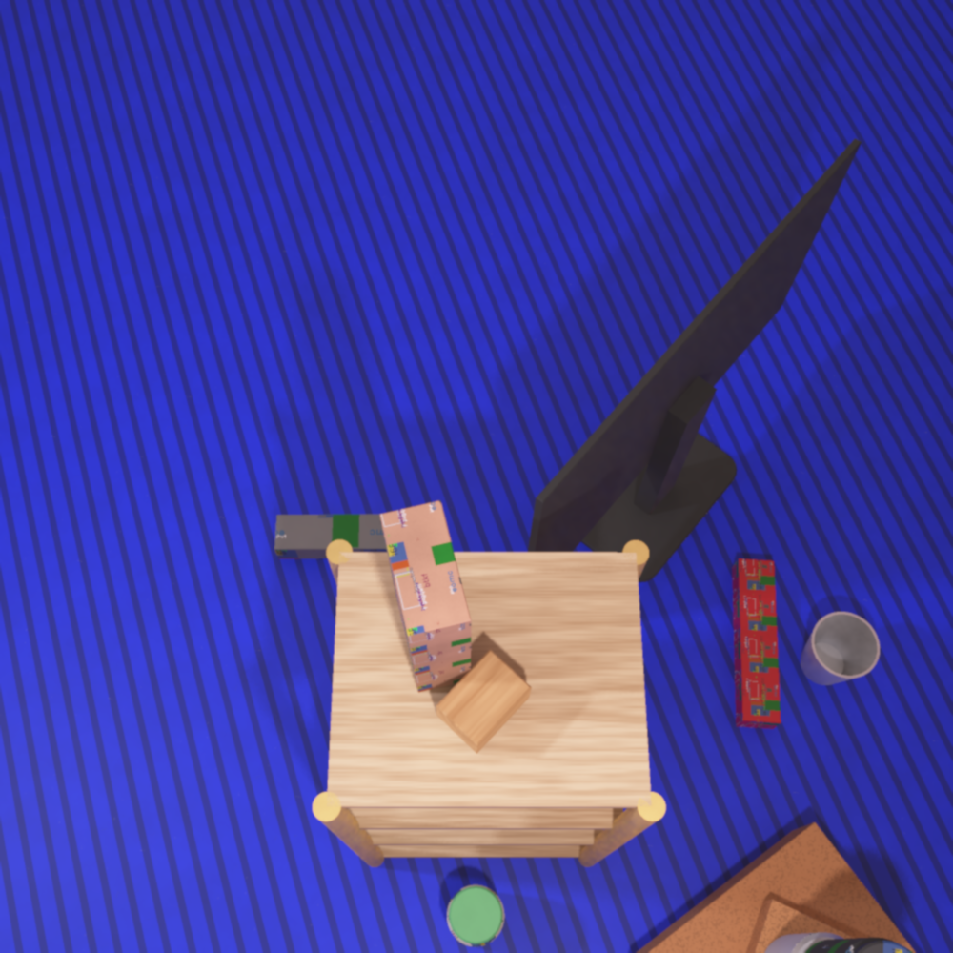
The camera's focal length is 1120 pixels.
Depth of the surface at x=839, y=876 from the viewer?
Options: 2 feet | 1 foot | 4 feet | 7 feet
4 feet
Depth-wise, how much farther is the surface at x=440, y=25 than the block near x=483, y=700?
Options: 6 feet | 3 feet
3 feet
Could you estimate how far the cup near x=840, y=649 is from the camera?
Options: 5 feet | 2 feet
5 feet
